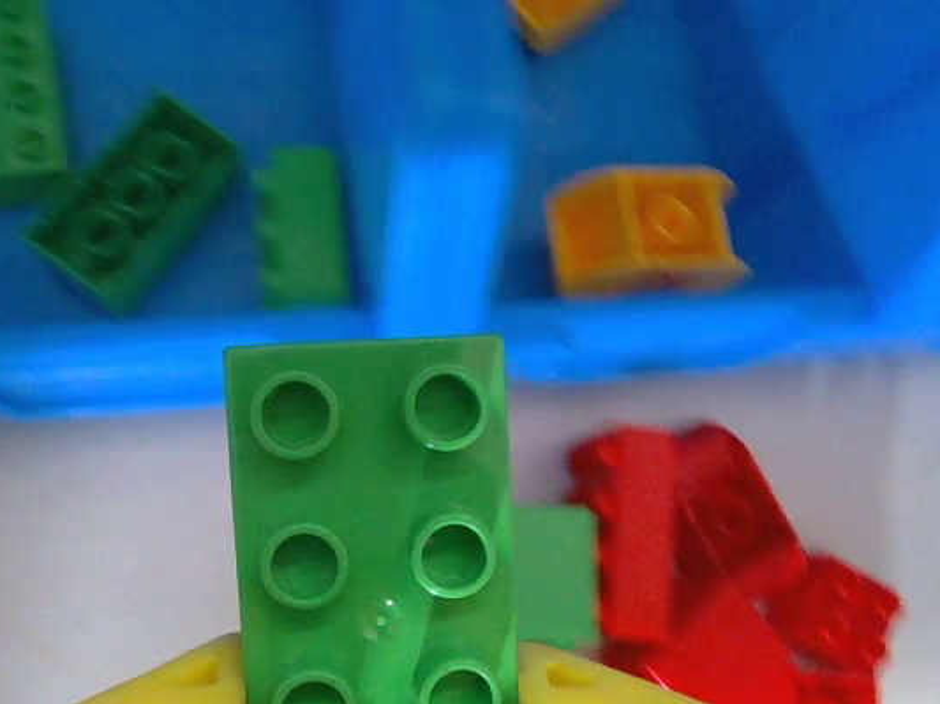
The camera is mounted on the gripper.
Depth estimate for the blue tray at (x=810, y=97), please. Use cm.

22.0 centimetres, roughly.

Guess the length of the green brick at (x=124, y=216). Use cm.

Looks like 6.4 centimetres.

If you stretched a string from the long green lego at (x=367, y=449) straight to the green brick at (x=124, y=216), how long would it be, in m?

Somewhere around 0.167 metres.

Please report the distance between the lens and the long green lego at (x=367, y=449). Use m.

0.076 metres from the camera.

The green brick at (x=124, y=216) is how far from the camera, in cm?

21.0 centimetres, roughly.

